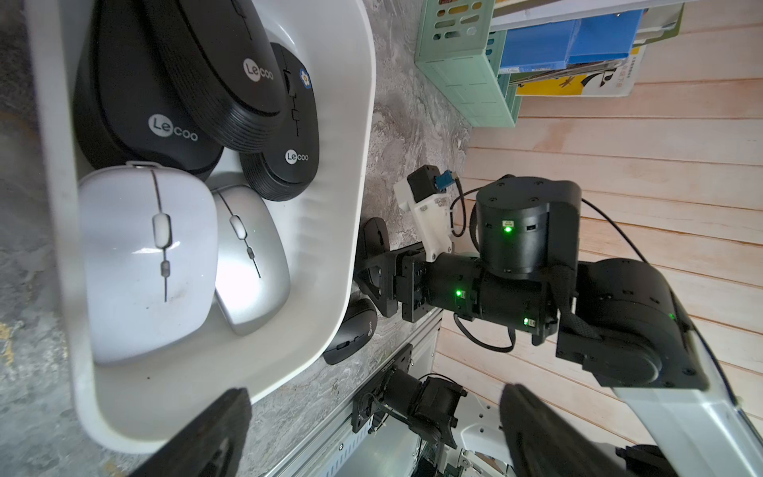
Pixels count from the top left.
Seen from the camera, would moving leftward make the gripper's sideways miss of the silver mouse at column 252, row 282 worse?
no
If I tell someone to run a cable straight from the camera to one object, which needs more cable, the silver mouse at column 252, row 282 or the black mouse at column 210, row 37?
the silver mouse
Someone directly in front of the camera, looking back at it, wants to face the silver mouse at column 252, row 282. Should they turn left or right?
right
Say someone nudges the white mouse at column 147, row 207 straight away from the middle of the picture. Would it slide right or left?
left
